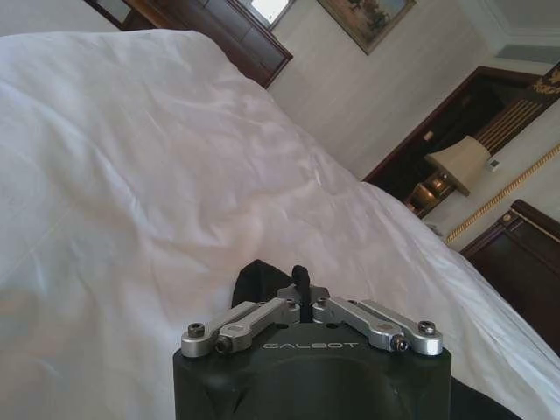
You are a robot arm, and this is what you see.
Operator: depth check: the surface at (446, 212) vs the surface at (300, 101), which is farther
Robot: the surface at (300, 101)
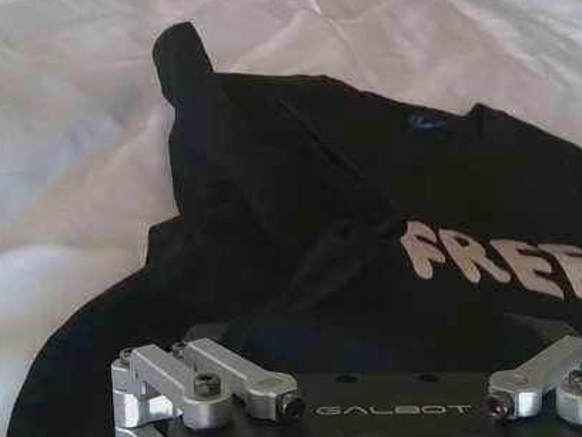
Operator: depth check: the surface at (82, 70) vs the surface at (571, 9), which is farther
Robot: the surface at (571, 9)
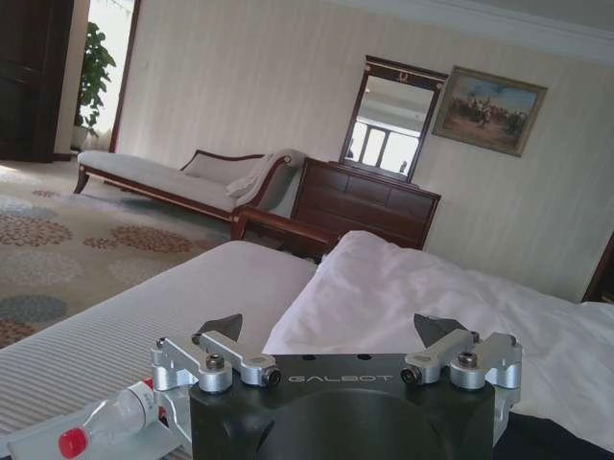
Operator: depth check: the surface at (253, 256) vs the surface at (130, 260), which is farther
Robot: the surface at (130, 260)
